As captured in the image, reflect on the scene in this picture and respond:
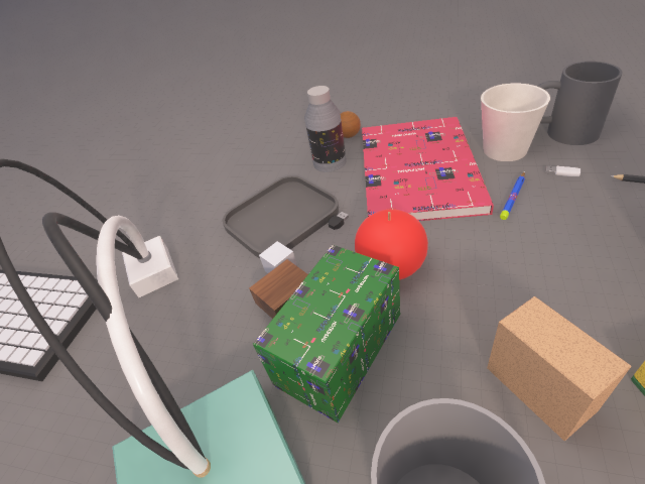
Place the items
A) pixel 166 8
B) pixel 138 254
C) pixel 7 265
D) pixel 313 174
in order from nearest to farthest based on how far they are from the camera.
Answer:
pixel 7 265
pixel 138 254
pixel 313 174
pixel 166 8

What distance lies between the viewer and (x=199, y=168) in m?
0.688

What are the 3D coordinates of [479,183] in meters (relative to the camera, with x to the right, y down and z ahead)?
(0.202, -0.076, 0.527)

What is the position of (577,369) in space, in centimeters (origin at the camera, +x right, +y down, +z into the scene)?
(17.5, 8.7, 28.0)

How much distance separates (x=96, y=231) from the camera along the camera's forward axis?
430 mm

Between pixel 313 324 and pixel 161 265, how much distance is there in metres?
0.241

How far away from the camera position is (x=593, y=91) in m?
0.523

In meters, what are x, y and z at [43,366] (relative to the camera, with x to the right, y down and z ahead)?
(-0.291, 0.130, 0.427)

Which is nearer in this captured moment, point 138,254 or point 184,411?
point 184,411

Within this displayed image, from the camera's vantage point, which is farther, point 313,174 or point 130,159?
point 130,159

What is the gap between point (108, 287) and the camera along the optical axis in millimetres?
277

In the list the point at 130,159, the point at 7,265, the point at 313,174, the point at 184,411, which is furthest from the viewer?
the point at 130,159

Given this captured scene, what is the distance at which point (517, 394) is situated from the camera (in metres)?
0.342

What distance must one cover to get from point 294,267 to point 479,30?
80.6cm

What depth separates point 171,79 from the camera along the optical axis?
1014mm

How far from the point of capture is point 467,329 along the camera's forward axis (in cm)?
39.7

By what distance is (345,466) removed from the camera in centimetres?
32.6

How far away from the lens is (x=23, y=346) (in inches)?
17.61

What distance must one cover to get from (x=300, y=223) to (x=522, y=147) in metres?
0.320

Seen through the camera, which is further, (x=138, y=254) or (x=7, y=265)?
(x=138, y=254)

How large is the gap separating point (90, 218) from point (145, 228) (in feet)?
0.367

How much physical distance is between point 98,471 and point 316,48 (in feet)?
3.154

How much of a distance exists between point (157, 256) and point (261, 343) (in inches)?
9.30
